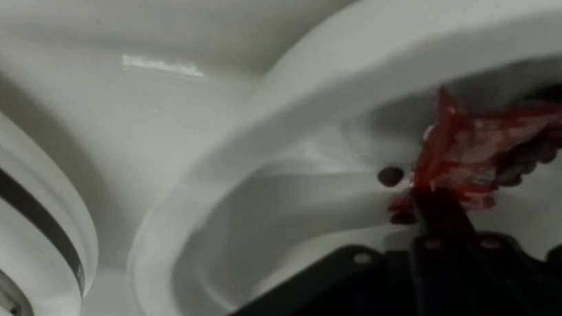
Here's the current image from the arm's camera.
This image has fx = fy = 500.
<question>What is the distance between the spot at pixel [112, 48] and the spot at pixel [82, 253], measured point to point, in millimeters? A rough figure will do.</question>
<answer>71</answer>
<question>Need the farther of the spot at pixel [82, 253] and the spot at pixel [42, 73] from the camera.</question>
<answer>spot at pixel [82, 253]</answer>
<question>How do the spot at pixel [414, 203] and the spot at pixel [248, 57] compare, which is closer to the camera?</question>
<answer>spot at pixel [248, 57]</answer>
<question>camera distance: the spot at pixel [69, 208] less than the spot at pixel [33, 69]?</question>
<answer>Nope.</answer>
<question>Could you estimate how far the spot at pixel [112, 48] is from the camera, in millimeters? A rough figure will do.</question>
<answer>124</answer>
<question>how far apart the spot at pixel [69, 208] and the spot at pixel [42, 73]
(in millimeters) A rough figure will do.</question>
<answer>41</answer>
